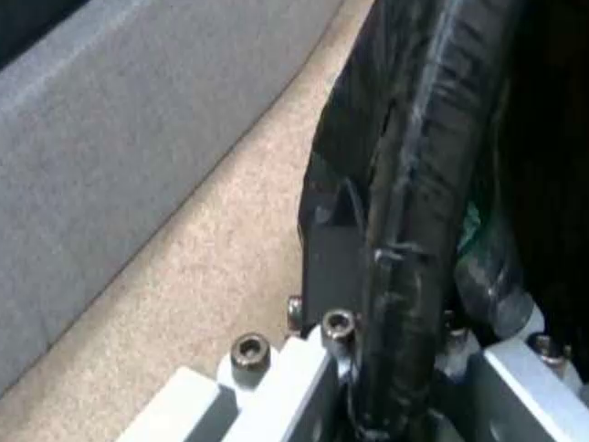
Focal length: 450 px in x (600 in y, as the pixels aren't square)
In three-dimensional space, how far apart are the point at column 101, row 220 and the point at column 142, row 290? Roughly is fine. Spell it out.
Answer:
Sixty-four millimetres
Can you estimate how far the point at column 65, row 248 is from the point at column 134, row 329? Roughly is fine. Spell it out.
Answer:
Eighty-one millimetres
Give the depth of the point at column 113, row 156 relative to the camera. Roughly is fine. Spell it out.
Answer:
Four hundred eighteen millimetres
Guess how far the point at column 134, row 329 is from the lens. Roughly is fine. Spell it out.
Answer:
Four hundred twenty-four millimetres
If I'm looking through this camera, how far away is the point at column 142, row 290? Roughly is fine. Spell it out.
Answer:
Four hundred forty-six millimetres
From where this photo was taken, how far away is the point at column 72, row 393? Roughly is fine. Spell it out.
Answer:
Four hundred millimetres
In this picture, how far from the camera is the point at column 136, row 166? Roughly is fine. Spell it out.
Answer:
Four hundred forty-one millimetres
